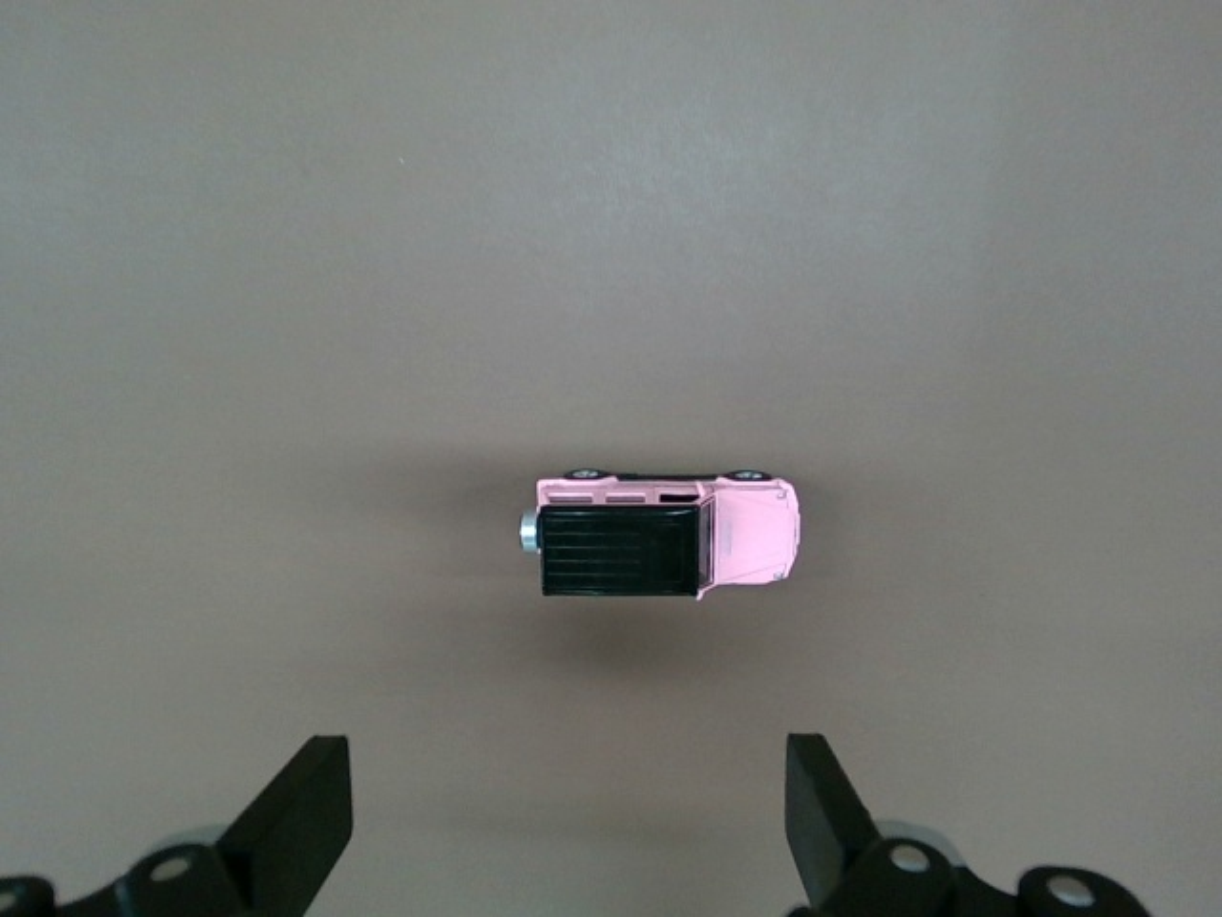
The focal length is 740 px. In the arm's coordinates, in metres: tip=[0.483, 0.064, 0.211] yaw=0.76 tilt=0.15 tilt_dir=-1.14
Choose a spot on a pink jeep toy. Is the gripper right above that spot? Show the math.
Pink jeep toy: at (663, 533)
Going straight down, the gripper lands at: (612, 518)
Gap right in the image: about 0.022 m
Gap up in the image: about -0.007 m
Image right, in the arm's axes = (cos(yaw), sin(yaw)) = (cos(0.76), sin(0.76)) = (0.725, 0.689)
Image up, in the arm's axes = (-sin(yaw), cos(yaw)) = (-0.689, 0.725)
Move = gap right * image right + gap up * image up = 0.022 * (0.725, 0.689) + (-0.007) * (-0.689, 0.725) = (0.021, 0.010) m
Target = tip + move = (0.483, 0.064) + (0.021, 0.010) = (0.504, 0.074) m
Distance to move = sqrt(0.021^2 + 0.010^2) = 0.023 m
Lined up (within 0.02 m)? 0.023 >= 0.02, so no
